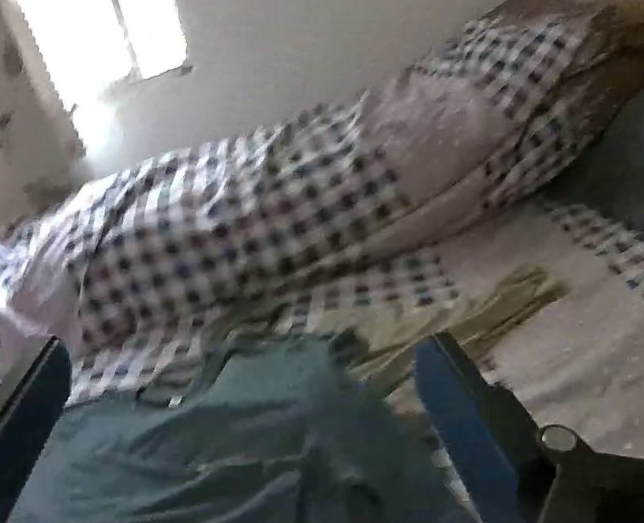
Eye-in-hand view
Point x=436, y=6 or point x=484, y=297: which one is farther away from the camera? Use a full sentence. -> Between point x=436, y=6 and point x=484, y=297, the object deeper in the scene is point x=436, y=6.
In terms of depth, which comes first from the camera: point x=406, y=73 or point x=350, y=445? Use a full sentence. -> The nearer to the camera, of point x=406, y=73 and point x=350, y=445, is point x=350, y=445.
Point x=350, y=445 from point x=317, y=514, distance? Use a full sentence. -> The distance separating point x=350, y=445 and point x=317, y=514 is roughly 0.068 m.
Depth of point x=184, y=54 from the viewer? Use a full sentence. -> The range from the camera to point x=184, y=54 is 1.248 m.
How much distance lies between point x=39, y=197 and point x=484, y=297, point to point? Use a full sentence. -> Measured point to point, point x=39, y=197 and point x=484, y=297 are 1.274 m apart.
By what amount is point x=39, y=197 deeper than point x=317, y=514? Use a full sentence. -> The camera's distance to point x=39, y=197 is greater than its distance to point x=317, y=514 by 0.927 m.
